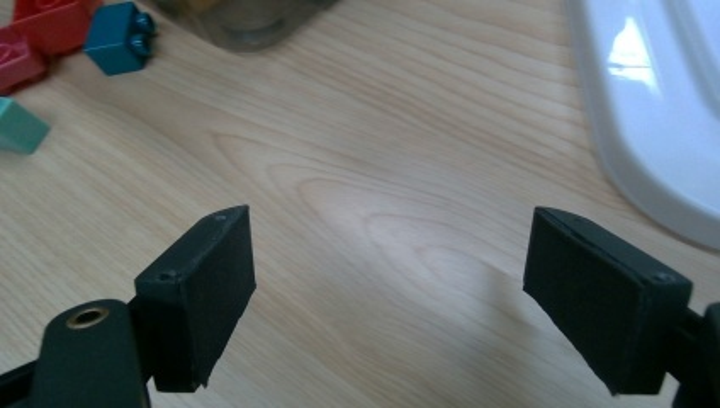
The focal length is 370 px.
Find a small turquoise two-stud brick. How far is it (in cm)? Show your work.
Pixel: (22, 130)
Edge pixels: (24, 109), (24, 153)
Span in the image = 153 − 109 = 44 px
True span ≈ 1.9 cm
Depth = focal length × true span ÷ span in the image = 370 × 1.9 ÷ 44 = 16.0 cm
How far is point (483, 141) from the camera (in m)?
0.140
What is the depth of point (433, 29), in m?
0.169
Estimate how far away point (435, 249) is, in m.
0.123
